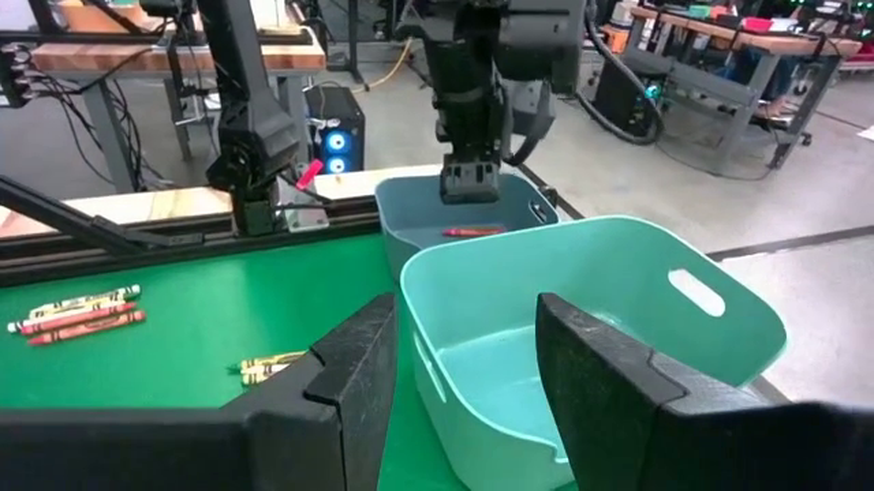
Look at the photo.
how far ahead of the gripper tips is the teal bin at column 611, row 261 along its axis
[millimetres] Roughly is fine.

329

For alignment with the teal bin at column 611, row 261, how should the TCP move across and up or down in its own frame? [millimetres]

right by 172, then down by 126

